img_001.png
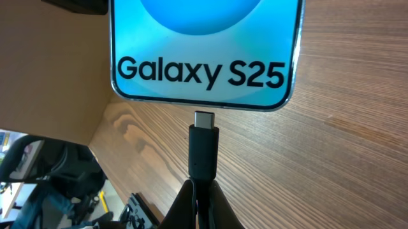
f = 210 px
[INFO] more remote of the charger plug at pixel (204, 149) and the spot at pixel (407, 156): spot at pixel (407, 156)
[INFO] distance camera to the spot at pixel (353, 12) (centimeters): 35.4
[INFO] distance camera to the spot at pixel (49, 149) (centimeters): 156.0
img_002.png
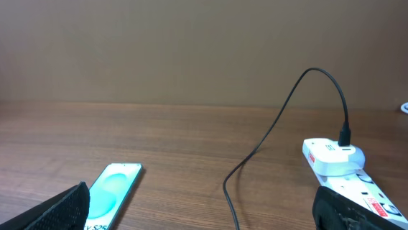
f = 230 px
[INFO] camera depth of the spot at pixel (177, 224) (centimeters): 31.1
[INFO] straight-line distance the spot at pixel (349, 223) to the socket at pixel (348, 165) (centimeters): 30.2
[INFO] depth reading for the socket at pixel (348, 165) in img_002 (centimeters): 32.9
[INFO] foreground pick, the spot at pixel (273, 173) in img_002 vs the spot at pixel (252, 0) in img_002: spot at pixel (273, 173) in img_002
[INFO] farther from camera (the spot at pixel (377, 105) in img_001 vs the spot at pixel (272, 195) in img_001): spot at pixel (272, 195) in img_001
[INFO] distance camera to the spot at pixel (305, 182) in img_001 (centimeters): 31.9
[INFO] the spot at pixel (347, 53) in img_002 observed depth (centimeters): 54.0
